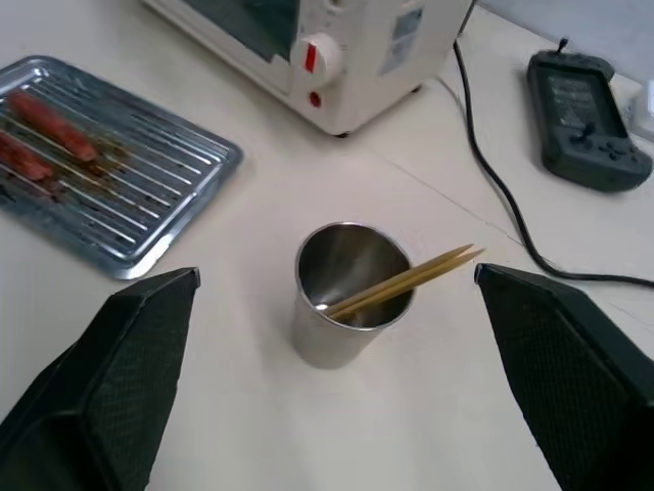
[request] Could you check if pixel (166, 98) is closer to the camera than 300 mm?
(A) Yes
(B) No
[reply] B
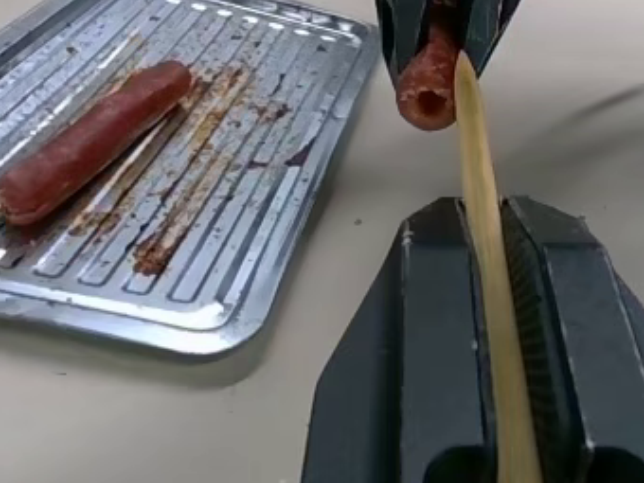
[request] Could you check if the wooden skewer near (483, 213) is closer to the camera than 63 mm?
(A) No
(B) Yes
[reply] A
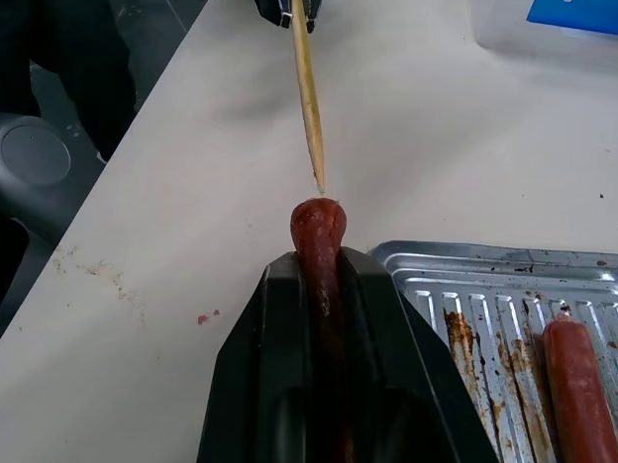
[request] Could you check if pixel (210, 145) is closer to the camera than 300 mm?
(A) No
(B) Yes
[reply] B
